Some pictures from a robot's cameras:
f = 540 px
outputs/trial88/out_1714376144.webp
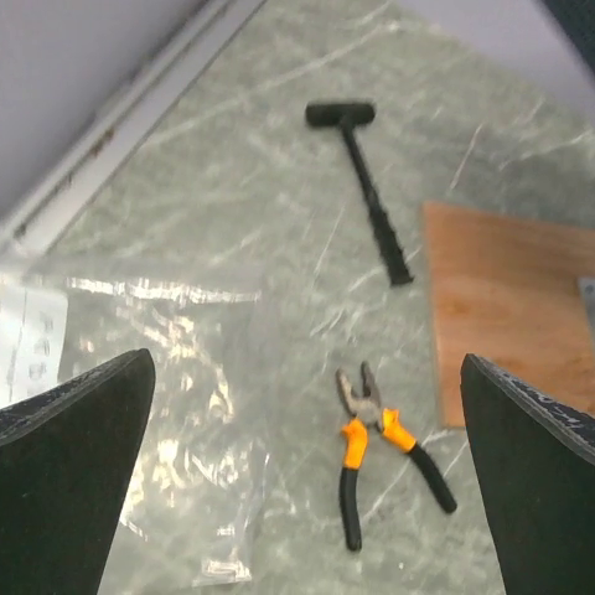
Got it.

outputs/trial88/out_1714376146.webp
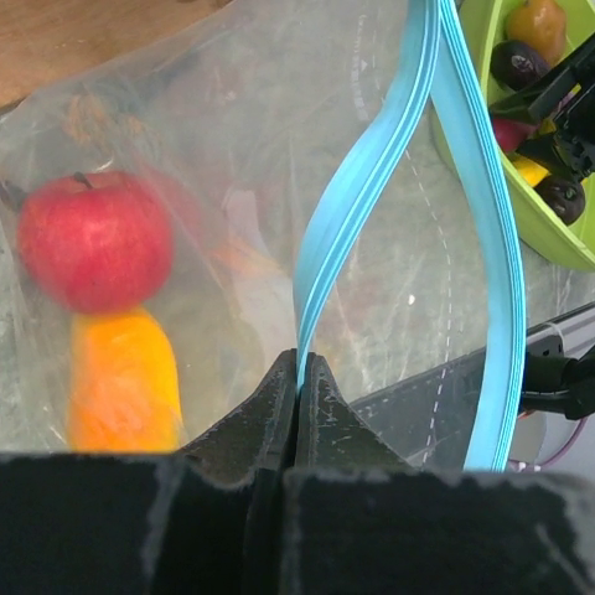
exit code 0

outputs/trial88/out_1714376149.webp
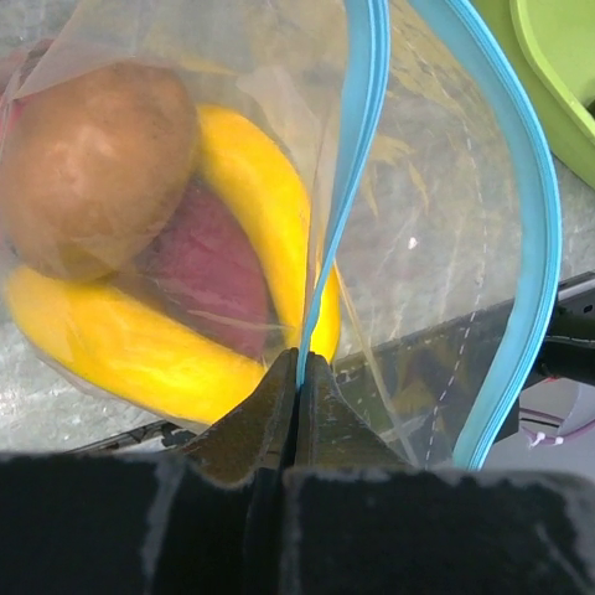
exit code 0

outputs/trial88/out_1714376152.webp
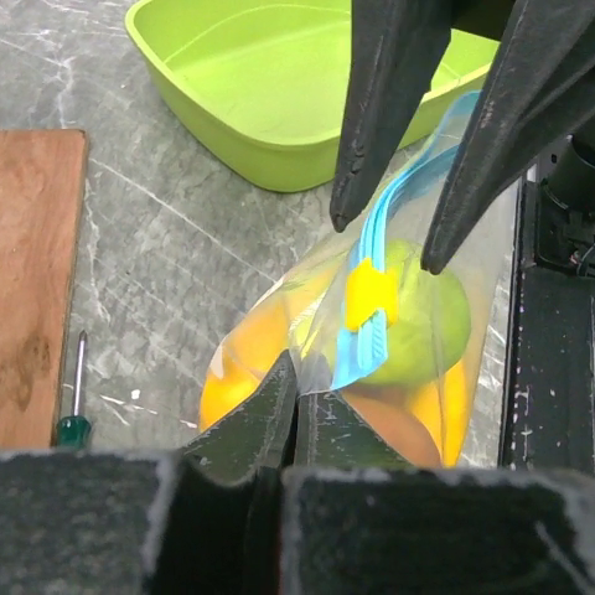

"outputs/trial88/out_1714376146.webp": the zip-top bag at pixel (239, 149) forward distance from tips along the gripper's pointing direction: 256 millimetres
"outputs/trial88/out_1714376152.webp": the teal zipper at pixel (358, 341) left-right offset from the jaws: 13 millimetres right
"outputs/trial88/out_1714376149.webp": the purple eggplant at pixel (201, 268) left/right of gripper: Left
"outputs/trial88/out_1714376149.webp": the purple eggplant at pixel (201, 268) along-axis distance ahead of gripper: 69 millimetres
